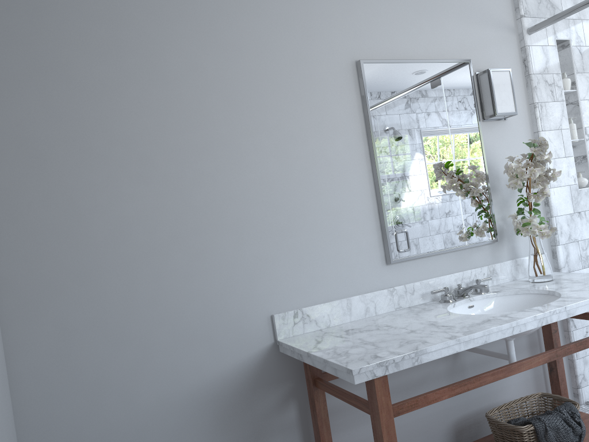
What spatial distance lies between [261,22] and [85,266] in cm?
127

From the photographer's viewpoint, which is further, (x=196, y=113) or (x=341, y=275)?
(x=341, y=275)

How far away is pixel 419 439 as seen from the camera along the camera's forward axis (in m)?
2.44

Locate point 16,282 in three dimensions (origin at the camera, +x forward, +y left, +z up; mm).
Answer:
(1798, 980, -218)

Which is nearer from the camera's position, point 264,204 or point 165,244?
point 165,244

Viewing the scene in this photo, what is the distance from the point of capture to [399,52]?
2544 millimetres

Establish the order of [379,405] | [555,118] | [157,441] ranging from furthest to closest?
[555,118]
[157,441]
[379,405]

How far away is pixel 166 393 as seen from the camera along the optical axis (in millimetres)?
1981

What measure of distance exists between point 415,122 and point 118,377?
69.3 inches

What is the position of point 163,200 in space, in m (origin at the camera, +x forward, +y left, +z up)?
(2.02, 0.52, 0.08)

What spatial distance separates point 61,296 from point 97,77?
84 centimetres

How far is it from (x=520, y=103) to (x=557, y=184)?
3.07 meters

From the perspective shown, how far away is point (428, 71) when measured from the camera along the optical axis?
102 inches

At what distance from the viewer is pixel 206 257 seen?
2079 mm

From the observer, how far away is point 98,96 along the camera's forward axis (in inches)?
76.8

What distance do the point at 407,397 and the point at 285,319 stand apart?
2.49 ft

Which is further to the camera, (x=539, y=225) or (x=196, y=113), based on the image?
(x=539, y=225)

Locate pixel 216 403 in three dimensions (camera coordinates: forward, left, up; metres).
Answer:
(2.06, 0.31, -0.74)

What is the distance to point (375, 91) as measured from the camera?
2.44 m

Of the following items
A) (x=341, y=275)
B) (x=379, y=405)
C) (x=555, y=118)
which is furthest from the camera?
(x=555, y=118)

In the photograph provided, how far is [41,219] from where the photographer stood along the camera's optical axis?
1843 mm

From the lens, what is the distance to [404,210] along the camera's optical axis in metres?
2.46

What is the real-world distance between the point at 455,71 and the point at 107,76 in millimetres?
1717
